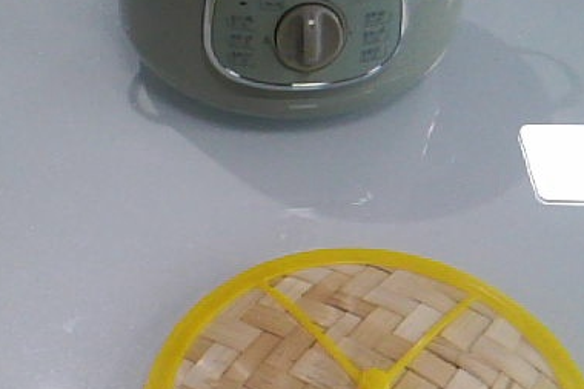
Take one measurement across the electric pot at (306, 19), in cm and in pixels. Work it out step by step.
Physical size ≈ 22.2 cm
Opposite edges: (123, 23), (455, 23)
Size in pixels = 455 − 123 = 332 px
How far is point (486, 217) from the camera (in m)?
0.470
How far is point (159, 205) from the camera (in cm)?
47.9
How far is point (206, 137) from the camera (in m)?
0.521
